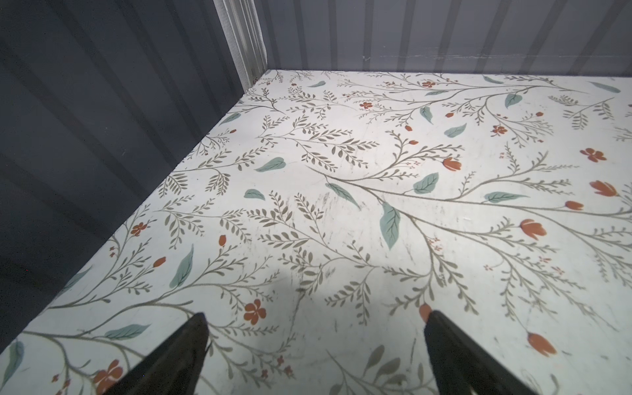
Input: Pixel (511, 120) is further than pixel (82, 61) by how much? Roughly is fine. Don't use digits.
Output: thirty-two millimetres
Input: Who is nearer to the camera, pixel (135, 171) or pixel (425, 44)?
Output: pixel (135, 171)
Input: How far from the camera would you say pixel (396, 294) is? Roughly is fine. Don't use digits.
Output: one hundred forty-three millimetres
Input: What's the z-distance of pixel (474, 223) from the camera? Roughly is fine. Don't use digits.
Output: one hundred sixty-seven millimetres
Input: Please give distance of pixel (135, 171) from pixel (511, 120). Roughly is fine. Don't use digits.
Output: four hundred nineteen millimetres
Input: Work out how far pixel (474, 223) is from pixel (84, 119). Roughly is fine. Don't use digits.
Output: three hundred fifty-two millimetres
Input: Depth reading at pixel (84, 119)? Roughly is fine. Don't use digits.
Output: two hundred nine millimetres
